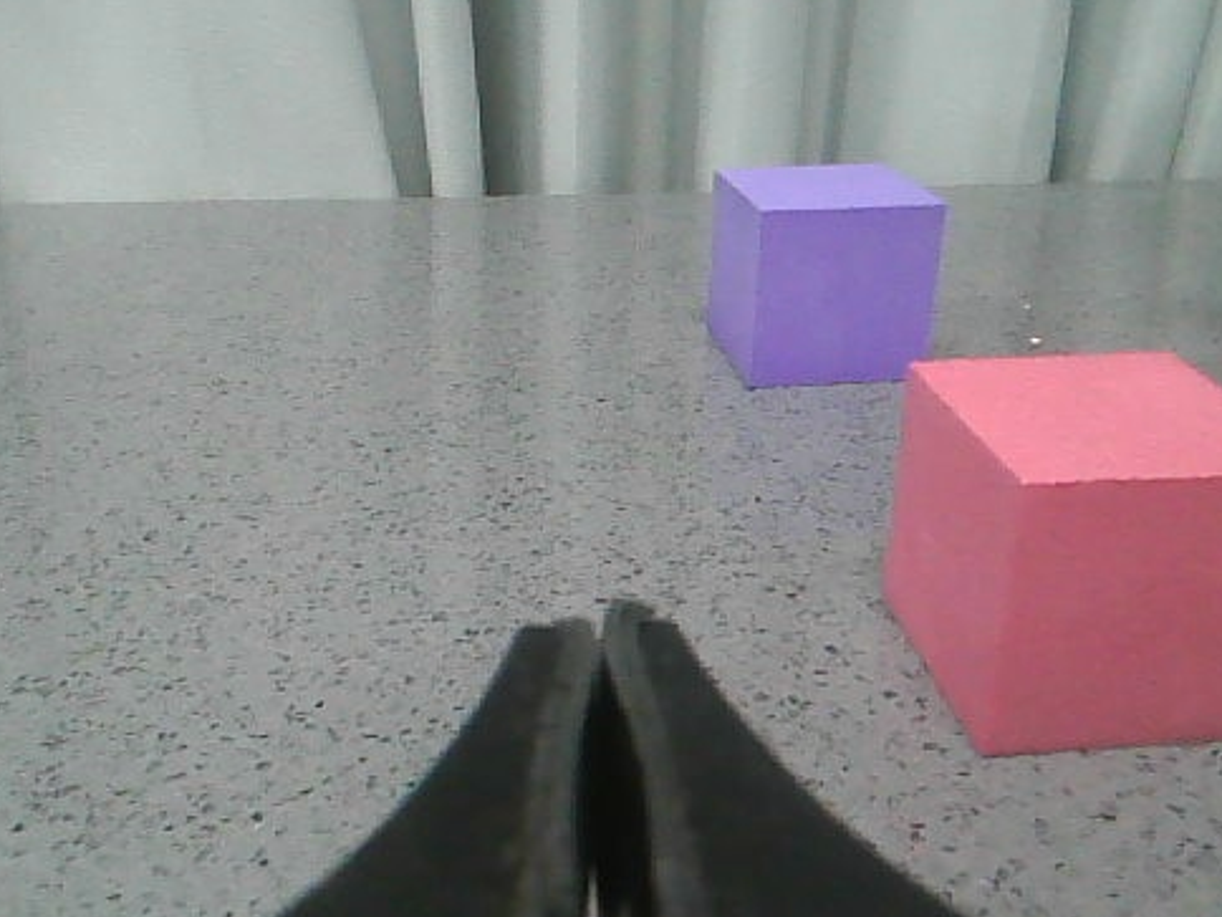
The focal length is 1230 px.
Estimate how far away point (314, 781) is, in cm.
23.1
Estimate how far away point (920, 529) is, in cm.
26.5
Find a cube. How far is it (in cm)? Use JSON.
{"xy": [1109, 536], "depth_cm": 22.1}
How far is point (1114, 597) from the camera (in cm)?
22.7
